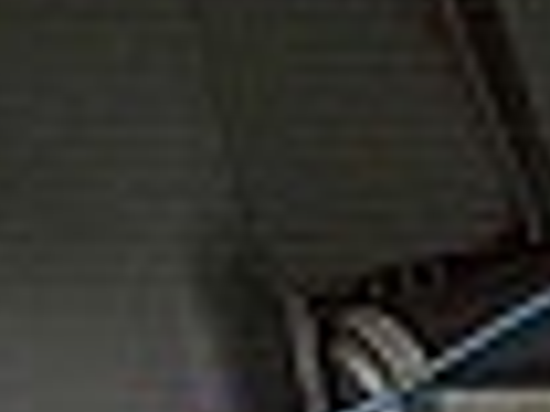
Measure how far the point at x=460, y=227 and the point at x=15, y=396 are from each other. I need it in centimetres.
Approximately 25.5 cm.
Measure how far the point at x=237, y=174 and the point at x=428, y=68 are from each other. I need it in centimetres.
Approximately 14.4 cm.
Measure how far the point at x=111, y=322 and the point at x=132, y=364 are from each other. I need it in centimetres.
Approximately 2.1 cm.
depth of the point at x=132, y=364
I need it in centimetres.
Approximately 43.8 cm.
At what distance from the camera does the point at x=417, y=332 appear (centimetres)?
Approximately 40.4 cm.
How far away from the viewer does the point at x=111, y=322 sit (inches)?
Approximately 17.3 in.
